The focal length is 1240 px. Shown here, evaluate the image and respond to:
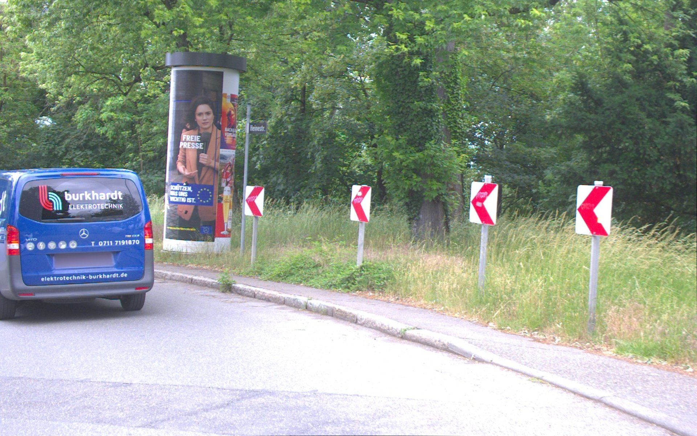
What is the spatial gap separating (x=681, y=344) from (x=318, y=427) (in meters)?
4.06

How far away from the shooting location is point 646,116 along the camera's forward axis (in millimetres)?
18948

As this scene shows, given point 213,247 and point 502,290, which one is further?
point 213,247

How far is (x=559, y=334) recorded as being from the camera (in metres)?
13.1

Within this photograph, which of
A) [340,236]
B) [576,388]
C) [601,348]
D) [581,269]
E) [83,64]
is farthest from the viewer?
[83,64]

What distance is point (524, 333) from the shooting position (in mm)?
13336

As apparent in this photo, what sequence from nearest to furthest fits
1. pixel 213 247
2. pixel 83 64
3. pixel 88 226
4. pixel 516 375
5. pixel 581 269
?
pixel 516 375 < pixel 581 269 < pixel 88 226 < pixel 213 247 < pixel 83 64

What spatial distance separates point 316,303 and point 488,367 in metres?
5.07

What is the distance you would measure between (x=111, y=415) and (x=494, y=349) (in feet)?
12.7

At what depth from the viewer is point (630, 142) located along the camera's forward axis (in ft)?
64.7

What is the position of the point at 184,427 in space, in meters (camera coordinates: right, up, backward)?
(-1.10, -1.44, -8.46)

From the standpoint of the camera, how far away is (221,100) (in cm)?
2453

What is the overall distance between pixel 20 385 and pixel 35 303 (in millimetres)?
4051

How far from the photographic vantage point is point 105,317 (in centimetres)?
1559

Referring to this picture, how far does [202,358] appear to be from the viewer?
11.9 metres

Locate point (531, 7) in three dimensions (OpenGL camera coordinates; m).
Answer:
(2.54, 2.82, -17.09)

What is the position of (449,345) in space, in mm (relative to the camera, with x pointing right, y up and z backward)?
(996, -1257, -11951)

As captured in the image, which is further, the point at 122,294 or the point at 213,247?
the point at 213,247

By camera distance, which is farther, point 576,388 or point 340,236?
point 340,236

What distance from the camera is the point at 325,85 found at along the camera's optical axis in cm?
4229

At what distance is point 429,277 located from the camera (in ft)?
53.6

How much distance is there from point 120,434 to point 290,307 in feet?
25.8

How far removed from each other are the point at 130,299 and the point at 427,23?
23.0 ft
